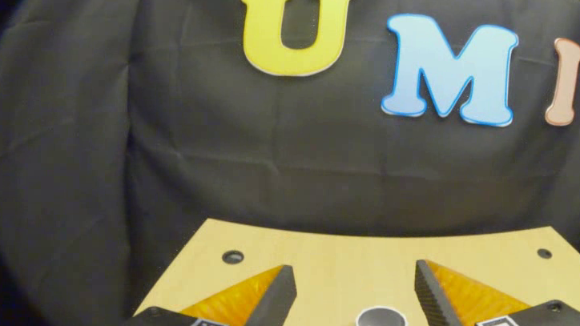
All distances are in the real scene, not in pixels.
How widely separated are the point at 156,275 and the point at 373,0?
1.709 meters

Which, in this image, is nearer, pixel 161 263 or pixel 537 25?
pixel 537 25

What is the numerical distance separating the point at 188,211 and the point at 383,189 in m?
0.771

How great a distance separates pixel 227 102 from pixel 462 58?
2.471 feet

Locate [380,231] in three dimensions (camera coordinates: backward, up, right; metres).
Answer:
(-0.877, -0.297, 0.325)

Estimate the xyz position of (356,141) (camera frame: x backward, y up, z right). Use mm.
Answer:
(-780, 77, 209)

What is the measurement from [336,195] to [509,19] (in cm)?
91.5

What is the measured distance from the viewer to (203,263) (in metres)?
0.604

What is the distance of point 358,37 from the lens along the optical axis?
2.156ft

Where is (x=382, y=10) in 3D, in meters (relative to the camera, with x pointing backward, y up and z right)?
(-0.591, 0.512, 0.246)

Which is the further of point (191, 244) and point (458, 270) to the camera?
point (191, 244)

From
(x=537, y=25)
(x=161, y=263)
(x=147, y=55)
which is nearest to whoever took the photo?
(x=537, y=25)

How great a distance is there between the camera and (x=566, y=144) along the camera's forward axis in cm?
52.7

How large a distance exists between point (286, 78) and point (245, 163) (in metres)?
0.352

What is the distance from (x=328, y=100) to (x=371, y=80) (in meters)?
0.148

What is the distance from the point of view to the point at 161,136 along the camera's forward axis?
0.913 m

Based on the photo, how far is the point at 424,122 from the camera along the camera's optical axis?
2.251 ft

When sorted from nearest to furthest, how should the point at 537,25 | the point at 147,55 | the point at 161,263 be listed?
the point at 537,25 < the point at 147,55 < the point at 161,263

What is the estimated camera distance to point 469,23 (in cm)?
50.8

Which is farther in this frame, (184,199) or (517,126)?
(184,199)

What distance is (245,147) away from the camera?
2.831 feet

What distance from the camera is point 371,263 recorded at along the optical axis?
0.581 m

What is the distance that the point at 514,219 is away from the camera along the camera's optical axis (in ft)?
2.281
